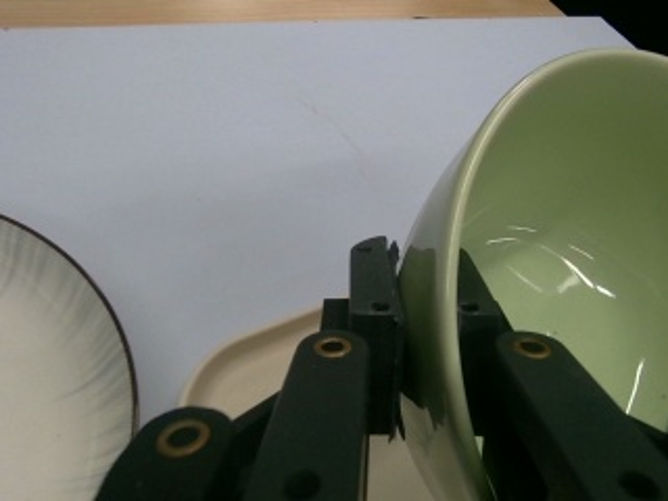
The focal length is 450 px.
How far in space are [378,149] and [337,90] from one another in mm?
57

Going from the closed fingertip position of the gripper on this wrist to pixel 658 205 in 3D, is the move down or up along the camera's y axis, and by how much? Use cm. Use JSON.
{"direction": "up", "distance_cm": 1.9}

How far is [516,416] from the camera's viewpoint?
6.0 cm

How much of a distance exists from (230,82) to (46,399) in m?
0.205

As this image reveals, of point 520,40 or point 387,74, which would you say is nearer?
point 387,74

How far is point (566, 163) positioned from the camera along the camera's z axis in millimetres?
108

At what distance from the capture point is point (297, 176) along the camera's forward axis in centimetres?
25.6

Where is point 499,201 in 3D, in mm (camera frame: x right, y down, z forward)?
(45, -13, 121)

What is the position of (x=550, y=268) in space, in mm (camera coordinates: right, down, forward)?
(66, 5, 135)

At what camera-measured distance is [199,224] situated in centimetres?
22.2

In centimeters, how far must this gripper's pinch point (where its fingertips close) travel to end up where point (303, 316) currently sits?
9.0

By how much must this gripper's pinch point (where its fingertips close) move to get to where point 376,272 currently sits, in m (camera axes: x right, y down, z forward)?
(-0.007, -0.003, -0.022)

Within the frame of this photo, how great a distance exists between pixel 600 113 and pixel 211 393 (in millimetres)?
156

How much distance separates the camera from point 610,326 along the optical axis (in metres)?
0.120

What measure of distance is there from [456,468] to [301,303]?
0.482 ft

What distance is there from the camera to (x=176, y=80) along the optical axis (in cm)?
27.6

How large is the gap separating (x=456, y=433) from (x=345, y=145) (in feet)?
0.766

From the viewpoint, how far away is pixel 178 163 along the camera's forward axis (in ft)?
0.789

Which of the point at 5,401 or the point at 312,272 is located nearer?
the point at 5,401

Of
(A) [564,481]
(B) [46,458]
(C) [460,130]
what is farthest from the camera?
(C) [460,130]

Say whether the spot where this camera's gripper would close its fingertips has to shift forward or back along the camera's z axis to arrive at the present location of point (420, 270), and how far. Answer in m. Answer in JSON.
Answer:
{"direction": "back", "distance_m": 0.032}

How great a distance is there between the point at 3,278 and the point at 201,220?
0.082 m

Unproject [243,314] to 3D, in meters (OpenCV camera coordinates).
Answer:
(-0.040, 0.028, 0.202)

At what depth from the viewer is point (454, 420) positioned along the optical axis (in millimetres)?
68

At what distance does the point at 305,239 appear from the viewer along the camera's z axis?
23.3 cm

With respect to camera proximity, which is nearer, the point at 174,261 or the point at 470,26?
the point at 174,261

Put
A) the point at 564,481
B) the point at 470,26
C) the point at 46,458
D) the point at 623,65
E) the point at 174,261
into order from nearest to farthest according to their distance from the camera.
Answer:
the point at 564,481
the point at 623,65
the point at 46,458
the point at 174,261
the point at 470,26
